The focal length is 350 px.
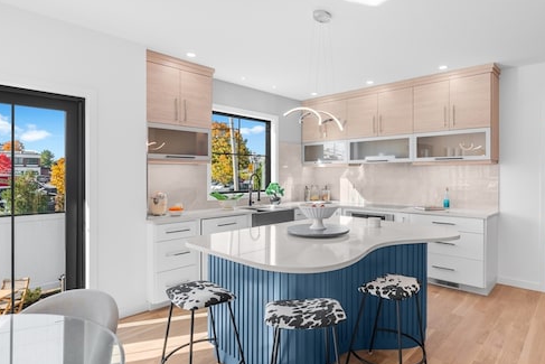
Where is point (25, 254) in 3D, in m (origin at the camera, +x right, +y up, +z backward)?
(-1.96, -0.58, -2.99)

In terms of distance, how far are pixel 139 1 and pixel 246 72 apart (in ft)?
5.67

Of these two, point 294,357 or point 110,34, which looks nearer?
point 294,357

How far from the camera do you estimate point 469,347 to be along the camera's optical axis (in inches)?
98.3

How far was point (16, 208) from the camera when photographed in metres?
2.91

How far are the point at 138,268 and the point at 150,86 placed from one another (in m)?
1.78

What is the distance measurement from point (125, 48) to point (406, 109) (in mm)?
3235

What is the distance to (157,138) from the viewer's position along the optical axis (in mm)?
3679

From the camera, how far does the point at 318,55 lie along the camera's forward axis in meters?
3.53

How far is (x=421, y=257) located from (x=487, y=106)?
7.05 feet

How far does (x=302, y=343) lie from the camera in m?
1.98

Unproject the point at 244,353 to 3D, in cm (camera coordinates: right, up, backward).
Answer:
(-17, -109, -225)

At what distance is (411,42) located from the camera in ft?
10.1

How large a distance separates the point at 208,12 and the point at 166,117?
133cm

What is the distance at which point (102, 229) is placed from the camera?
322 centimetres

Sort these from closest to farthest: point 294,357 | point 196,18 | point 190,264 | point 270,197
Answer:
point 294,357 → point 196,18 → point 190,264 → point 270,197

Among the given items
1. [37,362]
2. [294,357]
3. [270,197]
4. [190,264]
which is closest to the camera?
[37,362]

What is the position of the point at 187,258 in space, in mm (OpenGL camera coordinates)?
(-850, -775, -3638)

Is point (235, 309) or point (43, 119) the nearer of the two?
point (235, 309)

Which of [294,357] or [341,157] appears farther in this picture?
[341,157]

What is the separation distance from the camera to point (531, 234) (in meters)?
3.62

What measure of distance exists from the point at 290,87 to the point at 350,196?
1878mm

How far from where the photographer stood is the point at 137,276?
3.43 meters
